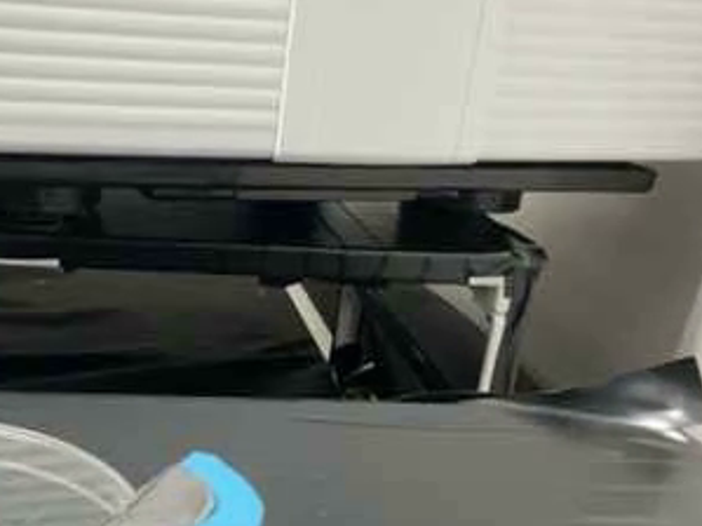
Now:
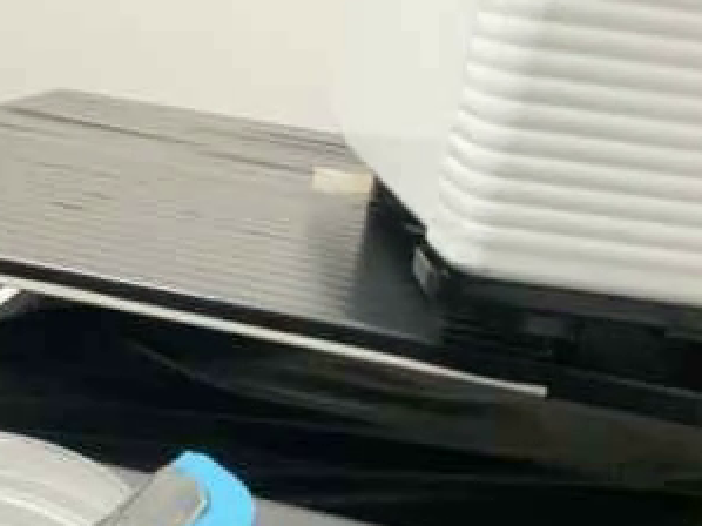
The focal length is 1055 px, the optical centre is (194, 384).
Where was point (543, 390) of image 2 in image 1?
[56, 262]
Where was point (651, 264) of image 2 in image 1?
[93, 120]
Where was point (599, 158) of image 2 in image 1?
[20, 22]
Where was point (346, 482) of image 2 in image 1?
out of view
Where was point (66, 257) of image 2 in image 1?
out of view
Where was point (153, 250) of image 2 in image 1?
out of view
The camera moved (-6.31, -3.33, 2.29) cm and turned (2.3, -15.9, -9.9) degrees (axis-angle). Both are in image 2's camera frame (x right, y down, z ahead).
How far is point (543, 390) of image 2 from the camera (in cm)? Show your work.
Match in image 1: (56, 262)
Lens distortion: small
Without the rotation = (56, 262) rotated by (-2.3, 15.9, 9.9) degrees = (369, 308)
Disparity in x = 369 − 543 = -174 px
Pixels from centre = 369 − 194 = 175 px
Depth = (focal length × move right − pixels from centre × move ahead) ÷ disparity = (1055 × (-6.31) − 175 × 2.29) ÷ (-174) = (-6657.05 − 400.75) ÷ (-174) = -7057.8 ÷ (-174) = 40.6 cm
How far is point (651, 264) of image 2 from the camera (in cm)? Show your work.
Match in image 1: (93, 120)
Lens distortion: small
Without the rotation = (93, 120) rotated by (-2.3, 15.9, 9.9) degrees = (431, 172)
Disparity in x = 431 − 651 = -220 px
Pixels from centre = 431 − 194 = 237 px
Depth = (focal length × move right − pixels from centre × move ahead) ÷ disparity = (1055 × (-6.31) − 237 × 2.29) ÷ (-220) = (-6657.05 − 542.73) ÷ (-220) = -7199.78 ÷ (-220) = 32.7 cm
